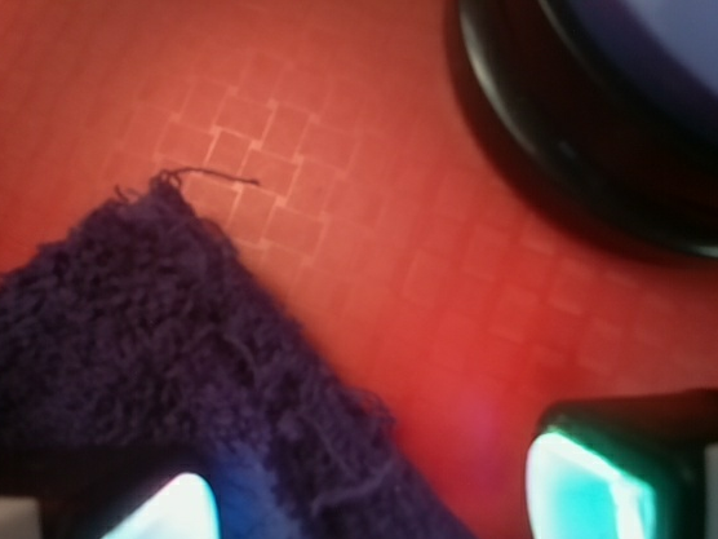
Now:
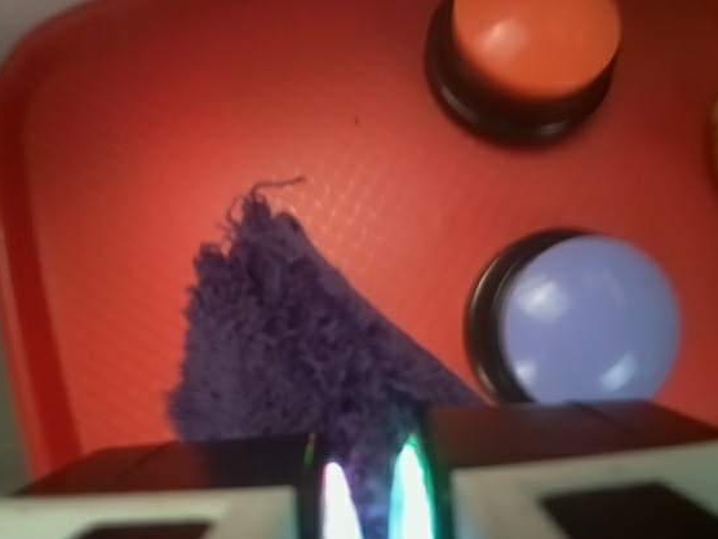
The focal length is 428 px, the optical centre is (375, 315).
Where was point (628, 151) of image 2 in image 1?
out of view
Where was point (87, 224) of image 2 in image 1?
out of view
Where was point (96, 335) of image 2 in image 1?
out of view
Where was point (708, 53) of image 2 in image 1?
out of view
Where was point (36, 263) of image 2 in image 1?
out of view
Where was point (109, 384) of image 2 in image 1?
out of view
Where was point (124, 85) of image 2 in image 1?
out of view
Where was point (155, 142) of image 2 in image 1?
out of view
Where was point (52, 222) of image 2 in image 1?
out of view
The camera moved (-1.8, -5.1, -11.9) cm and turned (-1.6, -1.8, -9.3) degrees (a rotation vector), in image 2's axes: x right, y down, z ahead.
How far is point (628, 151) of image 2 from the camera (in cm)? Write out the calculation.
Match in image 1: out of view, so can't triangulate
Estimated depth ≈ 19.6 cm
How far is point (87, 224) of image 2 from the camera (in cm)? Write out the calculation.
Match in image 1: out of view, so can't triangulate
Estimated depth ≈ 19.4 cm
